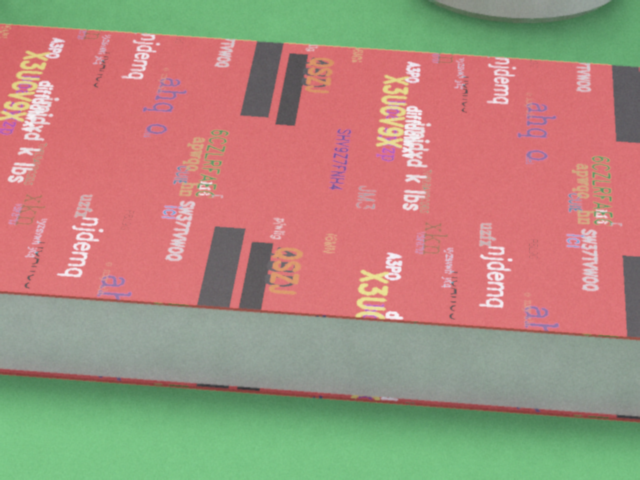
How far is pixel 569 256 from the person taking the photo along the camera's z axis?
2.161ft

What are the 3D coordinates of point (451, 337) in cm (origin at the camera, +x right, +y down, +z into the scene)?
(3.6, 2.7, 63.2)

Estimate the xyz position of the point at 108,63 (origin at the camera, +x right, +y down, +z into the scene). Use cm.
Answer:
(-6.8, -5.7, 74.8)

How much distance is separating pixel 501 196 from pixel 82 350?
134mm

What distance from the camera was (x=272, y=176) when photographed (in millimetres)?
691

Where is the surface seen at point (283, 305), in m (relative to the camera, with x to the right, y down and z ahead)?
(-0.010, 0.018, 0.633)

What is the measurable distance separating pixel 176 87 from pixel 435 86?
8.3cm

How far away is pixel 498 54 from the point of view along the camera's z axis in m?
0.824

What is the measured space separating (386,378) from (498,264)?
47mm

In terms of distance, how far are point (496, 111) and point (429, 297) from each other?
110 mm

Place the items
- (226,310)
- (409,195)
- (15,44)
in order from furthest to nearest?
(15,44), (409,195), (226,310)

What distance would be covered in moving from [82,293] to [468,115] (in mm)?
155

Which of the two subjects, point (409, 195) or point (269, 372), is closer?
point (269, 372)

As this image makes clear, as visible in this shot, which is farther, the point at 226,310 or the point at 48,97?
the point at 48,97

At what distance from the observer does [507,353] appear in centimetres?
63.3

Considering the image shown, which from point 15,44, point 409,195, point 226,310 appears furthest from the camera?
point 15,44

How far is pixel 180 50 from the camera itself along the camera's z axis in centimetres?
75.8

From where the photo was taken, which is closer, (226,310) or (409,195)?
(226,310)

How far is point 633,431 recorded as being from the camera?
0.637 m

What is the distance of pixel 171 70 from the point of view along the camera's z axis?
74.6 centimetres

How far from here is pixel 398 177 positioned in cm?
69.3

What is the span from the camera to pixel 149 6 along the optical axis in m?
0.847
